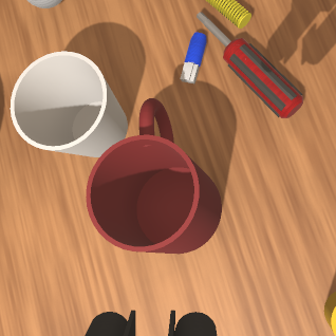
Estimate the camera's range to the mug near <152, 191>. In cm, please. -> Somewhere near 41.0 centimeters.
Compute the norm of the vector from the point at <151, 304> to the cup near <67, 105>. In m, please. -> approx 0.174 meters
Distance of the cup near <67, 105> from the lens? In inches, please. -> Depth: 16.6 inches.
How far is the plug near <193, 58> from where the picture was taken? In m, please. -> Somewhere near 0.412 meters.
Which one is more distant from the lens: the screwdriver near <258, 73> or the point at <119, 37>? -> the point at <119, 37>
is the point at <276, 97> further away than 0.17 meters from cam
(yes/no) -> Yes
